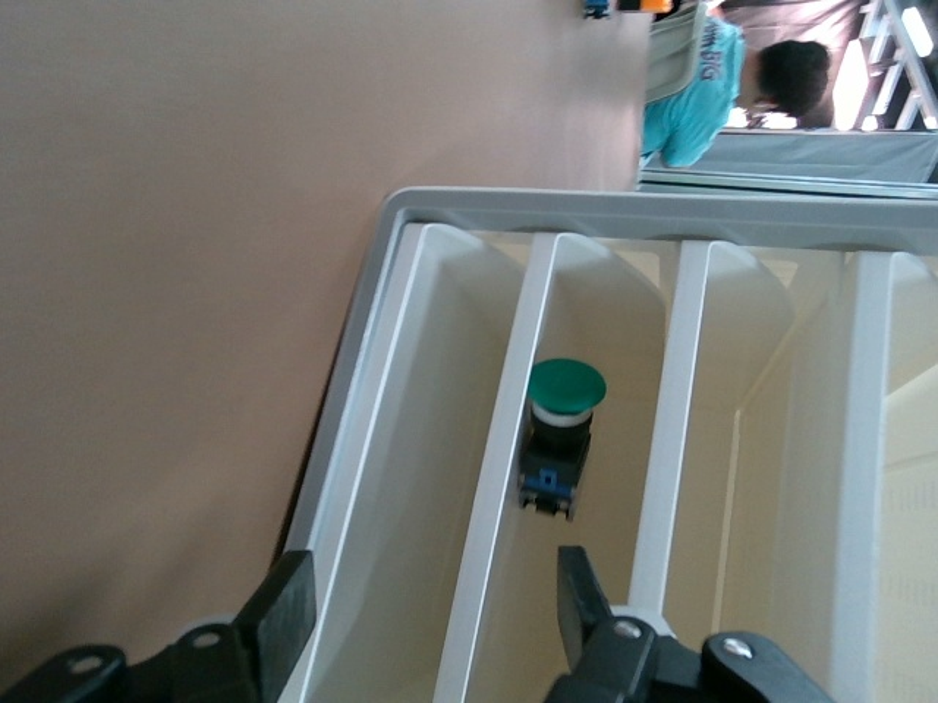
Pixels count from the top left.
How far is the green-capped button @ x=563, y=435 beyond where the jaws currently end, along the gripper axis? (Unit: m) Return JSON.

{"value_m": 0.106}

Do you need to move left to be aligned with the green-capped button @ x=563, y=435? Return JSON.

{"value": false}

